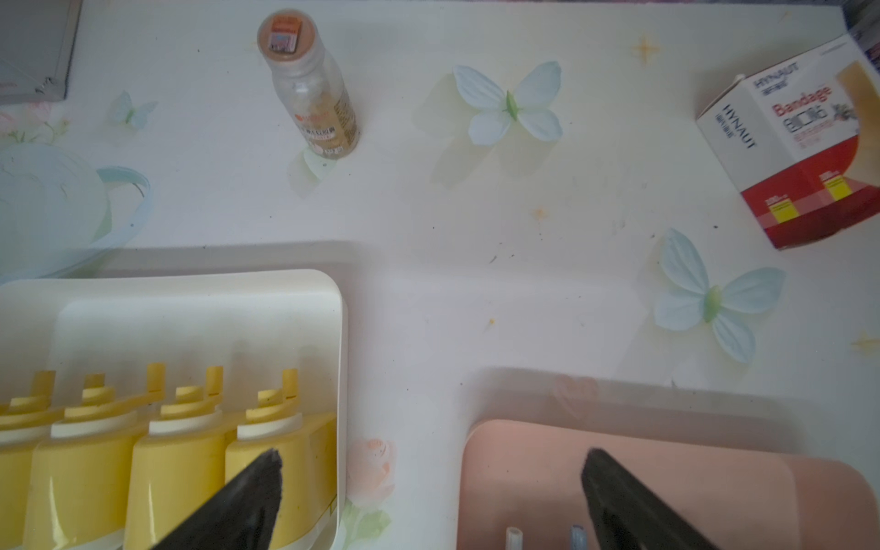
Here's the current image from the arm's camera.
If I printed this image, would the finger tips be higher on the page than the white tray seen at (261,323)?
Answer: No.
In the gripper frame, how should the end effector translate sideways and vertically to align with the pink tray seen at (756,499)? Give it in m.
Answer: 0.25 metres right, 0.15 metres down.
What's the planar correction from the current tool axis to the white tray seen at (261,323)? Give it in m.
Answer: 0.15 metres left, 0.06 metres down.
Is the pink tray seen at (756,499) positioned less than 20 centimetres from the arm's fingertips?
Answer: No.
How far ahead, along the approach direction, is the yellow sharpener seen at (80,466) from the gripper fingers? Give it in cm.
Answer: 5 centimetres.
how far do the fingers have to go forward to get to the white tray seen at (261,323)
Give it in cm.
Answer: 16 centimetres.
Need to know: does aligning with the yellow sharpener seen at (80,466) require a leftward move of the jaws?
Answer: Yes.
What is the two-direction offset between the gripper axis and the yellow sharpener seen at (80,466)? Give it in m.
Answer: 0.20 metres left, 0.07 metres down.
